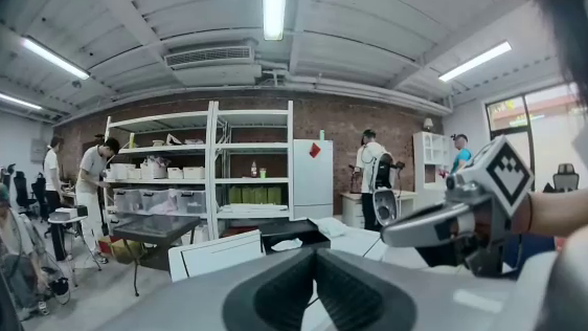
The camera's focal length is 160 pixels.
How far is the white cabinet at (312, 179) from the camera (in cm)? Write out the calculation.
Real size ≈ 53.1 cm
Edges: (293, 179), (333, 179)
Apparent size = 333 - 293 = 40 px
Distance = focal length · real size / apparent size = 160 · 53.1 / 40 = 212.4 cm
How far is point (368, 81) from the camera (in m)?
2.897
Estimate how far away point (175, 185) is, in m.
1.939
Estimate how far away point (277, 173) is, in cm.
256.9
